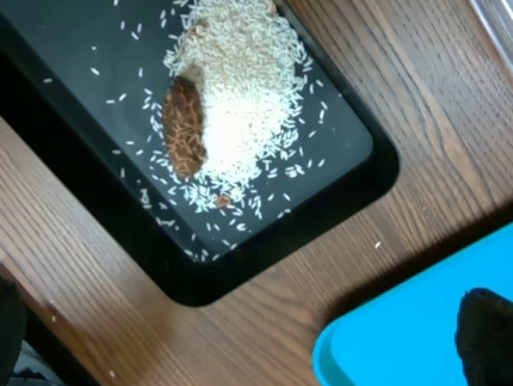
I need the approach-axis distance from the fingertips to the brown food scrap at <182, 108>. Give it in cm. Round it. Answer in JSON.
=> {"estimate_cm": 20}
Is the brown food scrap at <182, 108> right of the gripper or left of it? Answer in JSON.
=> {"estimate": "left"}
